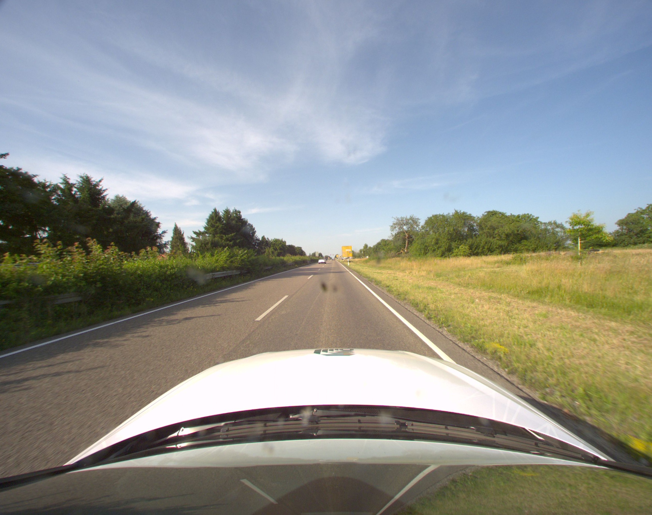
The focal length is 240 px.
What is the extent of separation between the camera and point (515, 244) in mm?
43017

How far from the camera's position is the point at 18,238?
2078 cm

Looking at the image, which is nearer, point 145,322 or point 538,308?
point 145,322

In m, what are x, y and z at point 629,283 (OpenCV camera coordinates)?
(9.32, 0.84, 7.60)

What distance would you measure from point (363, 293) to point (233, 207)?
244 feet

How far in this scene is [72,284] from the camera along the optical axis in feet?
20.4

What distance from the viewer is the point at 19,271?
17.7 feet

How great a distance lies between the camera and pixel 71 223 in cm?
2475

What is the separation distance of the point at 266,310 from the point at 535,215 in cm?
8676

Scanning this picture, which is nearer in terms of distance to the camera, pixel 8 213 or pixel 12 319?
pixel 12 319

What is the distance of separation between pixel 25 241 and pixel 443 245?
48408 mm

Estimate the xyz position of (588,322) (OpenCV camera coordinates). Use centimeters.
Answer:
(581, 146, 548)

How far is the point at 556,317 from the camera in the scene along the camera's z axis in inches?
237

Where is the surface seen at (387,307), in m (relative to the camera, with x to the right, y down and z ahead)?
(1.70, 1.52, 7.27)

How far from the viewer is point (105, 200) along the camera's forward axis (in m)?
30.1

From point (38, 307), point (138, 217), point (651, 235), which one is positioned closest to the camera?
point (38, 307)

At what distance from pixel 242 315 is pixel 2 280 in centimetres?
484

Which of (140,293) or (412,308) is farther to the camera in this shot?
(140,293)

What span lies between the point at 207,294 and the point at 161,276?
6.40 ft

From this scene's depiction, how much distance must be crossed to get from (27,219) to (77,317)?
26051mm

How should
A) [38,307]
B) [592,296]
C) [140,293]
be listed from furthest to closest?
[140,293]
[592,296]
[38,307]

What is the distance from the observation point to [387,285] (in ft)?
41.7

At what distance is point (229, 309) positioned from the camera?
736 cm
